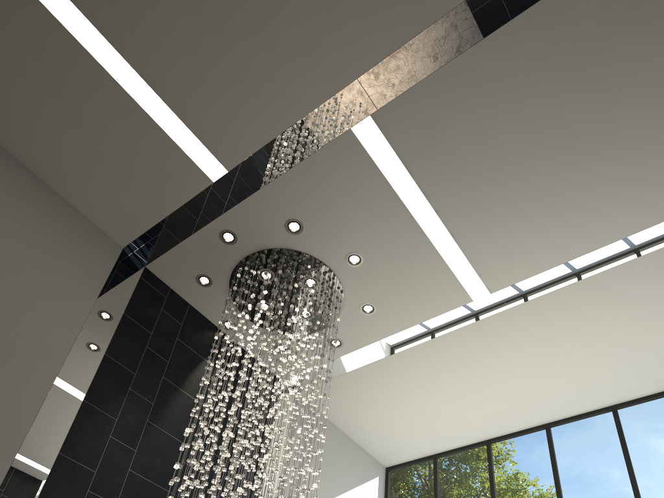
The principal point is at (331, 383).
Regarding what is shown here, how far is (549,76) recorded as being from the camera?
4276 mm

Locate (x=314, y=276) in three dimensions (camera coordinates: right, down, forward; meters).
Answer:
(-0.19, -1.16, 6.06)

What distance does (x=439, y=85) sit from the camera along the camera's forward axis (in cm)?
440

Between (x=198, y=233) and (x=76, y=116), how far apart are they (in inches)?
57.3

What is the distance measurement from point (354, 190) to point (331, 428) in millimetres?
3864

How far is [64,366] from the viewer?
16.4 ft

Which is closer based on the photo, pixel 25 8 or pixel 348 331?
pixel 25 8

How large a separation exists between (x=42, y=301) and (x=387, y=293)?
3417 mm

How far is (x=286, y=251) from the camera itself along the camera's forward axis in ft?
19.1

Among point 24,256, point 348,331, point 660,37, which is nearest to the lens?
point 660,37

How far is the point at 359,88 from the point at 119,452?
3.78m

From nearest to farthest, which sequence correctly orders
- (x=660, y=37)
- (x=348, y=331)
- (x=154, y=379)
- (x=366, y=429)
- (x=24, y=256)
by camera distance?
1. (x=660, y=37)
2. (x=24, y=256)
3. (x=154, y=379)
4. (x=348, y=331)
5. (x=366, y=429)

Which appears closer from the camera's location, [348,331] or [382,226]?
[382,226]

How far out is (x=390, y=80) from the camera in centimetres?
440

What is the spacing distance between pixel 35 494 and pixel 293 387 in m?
3.79

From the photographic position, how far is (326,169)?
506 cm

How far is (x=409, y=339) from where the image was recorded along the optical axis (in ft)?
22.0

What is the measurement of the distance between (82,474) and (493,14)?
4.82 metres

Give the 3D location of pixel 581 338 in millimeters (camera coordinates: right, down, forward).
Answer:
(2862, -517, 6401)

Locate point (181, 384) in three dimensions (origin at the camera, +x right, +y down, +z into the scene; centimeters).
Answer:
(-164, 1, 607)

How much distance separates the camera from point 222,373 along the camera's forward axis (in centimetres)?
513

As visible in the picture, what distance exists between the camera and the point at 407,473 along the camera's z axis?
8.80m
